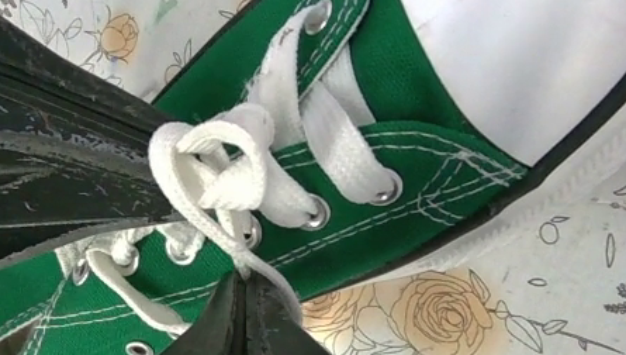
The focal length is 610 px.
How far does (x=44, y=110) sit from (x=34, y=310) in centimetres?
10.8

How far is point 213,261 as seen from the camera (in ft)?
0.50

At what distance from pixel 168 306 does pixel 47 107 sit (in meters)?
0.07

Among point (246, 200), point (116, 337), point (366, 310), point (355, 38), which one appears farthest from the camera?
point (366, 310)

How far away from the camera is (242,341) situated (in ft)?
0.33

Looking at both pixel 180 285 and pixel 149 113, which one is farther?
pixel 180 285

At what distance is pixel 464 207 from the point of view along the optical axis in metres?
0.14

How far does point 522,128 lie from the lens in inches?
5.14

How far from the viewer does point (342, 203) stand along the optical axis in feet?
0.45

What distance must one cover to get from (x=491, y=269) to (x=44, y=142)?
122 millimetres

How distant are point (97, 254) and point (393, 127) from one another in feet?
0.27

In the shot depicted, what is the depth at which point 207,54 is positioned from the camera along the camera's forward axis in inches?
7.05

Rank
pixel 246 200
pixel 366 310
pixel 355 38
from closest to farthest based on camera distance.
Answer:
pixel 246 200 < pixel 355 38 < pixel 366 310

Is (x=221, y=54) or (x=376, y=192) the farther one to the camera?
(x=221, y=54)

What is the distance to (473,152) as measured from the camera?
0.13 m

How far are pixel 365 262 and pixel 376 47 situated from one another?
0.05 meters

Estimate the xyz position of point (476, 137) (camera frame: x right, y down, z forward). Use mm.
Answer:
(34, -8, 132)

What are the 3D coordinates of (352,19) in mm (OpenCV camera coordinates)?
(9, -37, 145)

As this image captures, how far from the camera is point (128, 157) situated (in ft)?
0.39

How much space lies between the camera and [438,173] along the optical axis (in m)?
0.14

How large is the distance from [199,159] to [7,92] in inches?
1.52

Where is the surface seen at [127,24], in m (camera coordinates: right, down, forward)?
(-0.071, -0.058, 0.227)

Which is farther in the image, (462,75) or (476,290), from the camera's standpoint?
(476,290)
